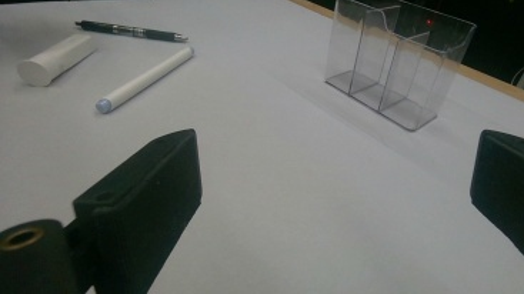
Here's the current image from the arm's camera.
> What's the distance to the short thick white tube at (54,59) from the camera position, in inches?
12.0 inches
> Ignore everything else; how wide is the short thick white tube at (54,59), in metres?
0.031 metres
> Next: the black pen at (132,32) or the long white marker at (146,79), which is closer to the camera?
The long white marker
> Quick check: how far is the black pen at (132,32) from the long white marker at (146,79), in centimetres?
14.4 centimetres
